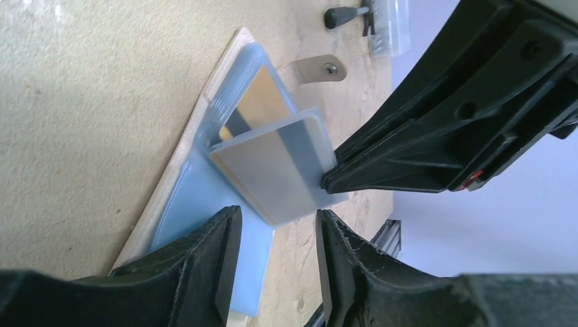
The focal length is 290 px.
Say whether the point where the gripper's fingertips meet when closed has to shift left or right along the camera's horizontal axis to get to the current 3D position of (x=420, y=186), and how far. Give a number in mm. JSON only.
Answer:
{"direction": "right", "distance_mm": 87}

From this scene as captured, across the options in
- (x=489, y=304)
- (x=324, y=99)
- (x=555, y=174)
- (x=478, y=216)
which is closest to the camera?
(x=489, y=304)

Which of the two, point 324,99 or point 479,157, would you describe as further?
point 324,99

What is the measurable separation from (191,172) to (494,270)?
2.269ft

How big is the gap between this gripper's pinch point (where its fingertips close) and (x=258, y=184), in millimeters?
26

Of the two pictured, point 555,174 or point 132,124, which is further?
point 555,174

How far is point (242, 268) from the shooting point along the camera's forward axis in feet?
0.580

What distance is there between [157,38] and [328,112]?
0.202 meters

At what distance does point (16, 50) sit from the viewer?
0.286ft

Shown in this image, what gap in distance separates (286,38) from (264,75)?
59 millimetres

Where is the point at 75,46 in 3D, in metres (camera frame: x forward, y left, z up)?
(0.101, 0.075, 0.041)

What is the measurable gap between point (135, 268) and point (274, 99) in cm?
14.6

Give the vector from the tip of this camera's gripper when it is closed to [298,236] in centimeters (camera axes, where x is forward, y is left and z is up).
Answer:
(10.2, -1.2, -3.6)

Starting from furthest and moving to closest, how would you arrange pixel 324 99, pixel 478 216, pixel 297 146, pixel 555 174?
1. pixel 478 216
2. pixel 555 174
3. pixel 324 99
4. pixel 297 146

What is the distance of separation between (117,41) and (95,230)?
0.239 ft

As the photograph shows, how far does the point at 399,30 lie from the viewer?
1.430 ft

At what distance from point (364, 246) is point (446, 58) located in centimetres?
11.6

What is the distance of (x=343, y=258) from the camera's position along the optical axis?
90 millimetres

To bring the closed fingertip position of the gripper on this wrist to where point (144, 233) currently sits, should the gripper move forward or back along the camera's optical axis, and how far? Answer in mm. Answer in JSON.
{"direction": "back", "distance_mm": 26}

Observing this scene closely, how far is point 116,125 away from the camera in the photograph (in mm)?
114

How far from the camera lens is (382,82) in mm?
540

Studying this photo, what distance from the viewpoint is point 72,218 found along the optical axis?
0.100 meters

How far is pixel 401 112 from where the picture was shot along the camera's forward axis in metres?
0.165

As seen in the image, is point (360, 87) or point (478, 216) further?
point (478, 216)

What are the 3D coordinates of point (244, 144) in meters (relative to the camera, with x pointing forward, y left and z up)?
(0.146, 0.024, 0.010)

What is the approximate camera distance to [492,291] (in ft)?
0.104

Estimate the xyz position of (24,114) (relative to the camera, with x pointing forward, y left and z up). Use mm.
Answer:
(89, 82, 16)
